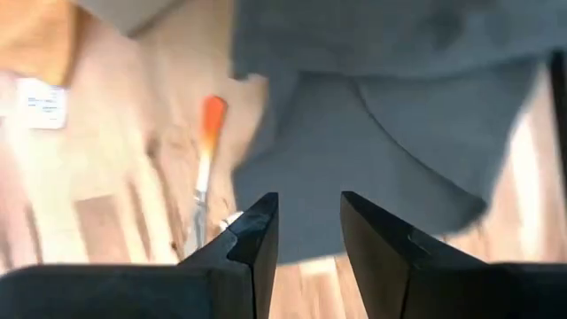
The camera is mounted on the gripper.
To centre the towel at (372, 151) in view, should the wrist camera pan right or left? right
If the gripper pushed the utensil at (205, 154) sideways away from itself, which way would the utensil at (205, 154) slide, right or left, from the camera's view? left
